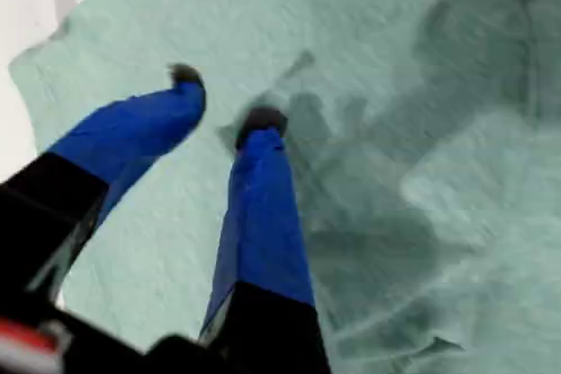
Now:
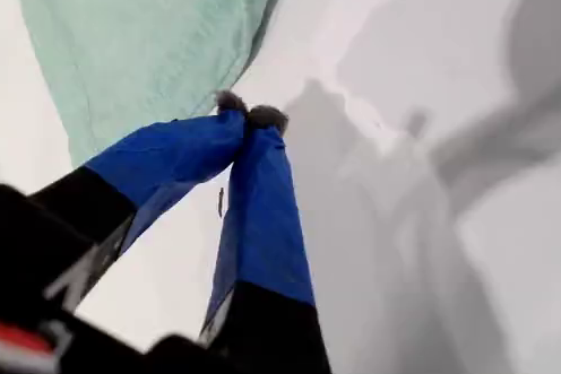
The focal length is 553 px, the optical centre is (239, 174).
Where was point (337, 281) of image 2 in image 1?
out of view
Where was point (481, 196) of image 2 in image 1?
out of view
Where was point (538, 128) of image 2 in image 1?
out of view
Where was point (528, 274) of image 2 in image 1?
out of view
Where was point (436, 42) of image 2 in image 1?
out of view
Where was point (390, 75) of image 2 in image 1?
out of view
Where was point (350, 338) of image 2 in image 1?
out of view
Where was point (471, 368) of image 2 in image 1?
out of view
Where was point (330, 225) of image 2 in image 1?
out of view
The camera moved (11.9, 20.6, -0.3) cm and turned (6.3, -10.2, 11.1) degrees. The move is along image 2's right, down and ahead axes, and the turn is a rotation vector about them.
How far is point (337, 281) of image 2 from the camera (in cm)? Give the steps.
Same point in image 1: out of view, so can't triangulate
Depth ≈ 21.2 cm
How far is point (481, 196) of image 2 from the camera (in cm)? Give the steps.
Same point in image 1: out of view, so can't triangulate
Depth ≈ 17.9 cm
